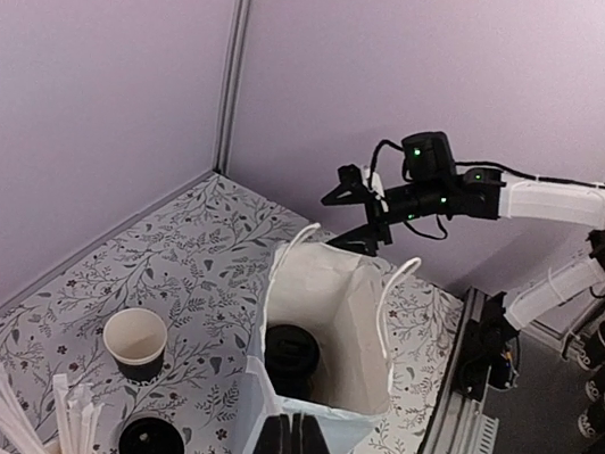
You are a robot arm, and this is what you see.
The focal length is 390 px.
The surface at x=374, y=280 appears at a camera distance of 44.7 cm.
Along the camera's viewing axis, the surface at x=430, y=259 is 89.6 cm out.
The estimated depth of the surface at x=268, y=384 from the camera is 30.9 cm.
